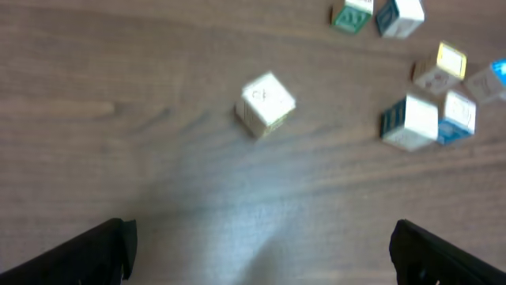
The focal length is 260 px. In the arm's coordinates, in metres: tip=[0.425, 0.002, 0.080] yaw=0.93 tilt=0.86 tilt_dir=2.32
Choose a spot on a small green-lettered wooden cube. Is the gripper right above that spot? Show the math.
Small green-lettered wooden cube: at (352, 14)
Where the gripper would land: (225, 240)
Offset right in the image ≈ 0.112 m
Offset up in the image ≈ 0.209 m
Image right, in the arm's axes = (cos(yaw), sin(yaw)) = (cos(0.93), sin(0.93)) = (0.598, 0.802)
Image up, in the arm's axes = (-sin(yaw), cos(yaw)) = (-0.802, 0.598)
Move = offset right × image right + offset up × image up = 0.112 × (0.598, 0.802) + 0.209 × (-0.802, 0.598) = (-0.101, 0.215) m
Goal = tip + move = (0.425, 0.002) + (-0.101, 0.215) = (0.324, 0.217) m
Distance to move = √((-0.101)² + 0.215²) = 0.238 m
Lined up (within 0.02 m)? 0.238 ≥ 0.02, so no
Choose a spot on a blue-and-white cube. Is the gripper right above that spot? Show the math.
Blue-and-white cube: at (401, 15)
Where the gripper would land: (225, 240)
Offset right in the image ≈ 0.162 m
Offset up in the image ≈ 0.212 m
Image right, in the arm's axes = (cos(yaw), sin(yaw)) = (cos(0.93), sin(0.93)) = (0.598, 0.802)
Image up, in the arm's axes = (-sin(yaw), cos(yaw)) = (-0.802, 0.598)
Move = offset right × image right + offset up × image up = 0.162 × (0.598, 0.802) + 0.212 × (-0.802, 0.598) = (-0.073, 0.257) m
Goal = tip + move = (0.425, 0.002) + (-0.073, 0.257) = (0.352, 0.259) m
Distance to move = √((-0.073)² + 0.257²) = 0.267 m
Lined up (within 0.02 m)? 0.267 ≥ 0.02, so no
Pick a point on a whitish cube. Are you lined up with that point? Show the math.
Whitish cube: at (409, 119)
Where the gripper would land: (225, 240)
Offset right in the image ≈ 0.143 m
Offset up in the image ≈ 0.094 m
Image right, in the arm's axes = (cos(yaw), sin(yaw)) = (cos(0.93), sin(0.93)) = (0.598, 0.802)
Image up, in the arm's axes = (-sin(yaw), cos(yaw)) = (-0.802, 0.598)
Move = offset right × image right + offset up × image up = 0.143 × (0.598, 0.802) + 0.094 × (-0.802, 0.598) = (0.010, 0.171) m
Goal = tip + move = (0.425, 0.002) + (0.010, 0.171) = (0.435, 0.173) m
Distance to move = √(0.010² + 0.171²) = 0.171 m
Lined up (within 0.02 m)? 0.171 ≥ 0.02, so no
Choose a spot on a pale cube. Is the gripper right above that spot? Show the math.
Pale cube: at (439, 71)
Where the gripper would land: (225, 240)
Offset right in the image ≈ 0.194 m
Offset up in the image ≈ 0.152 m
Image right, in the arm's axes = (cos(yaw), sin(yaw)) = (cos(0.93), sin(0.93)) = (0.598, 0.802)
Image up, in the arm's axes = (-sin(yaw), cos(yaw)) = (-0.802, 0.598)
Move = offset right × image right + offset up × image up = 0.194 × (0.598, 0.802) + 0.152 × (-0.802, 0.598) = (-0.006, 0.246) m
Goal = tip + move = (0.425, 0.002) + (-0.006, 0.246) = (0.419, 0.248) m
Distance to move = √((-0.006)² + 0.246²) = 0.246 m
Lined up (within 0.02 m)? 0.246 ≥ 0.02, so no
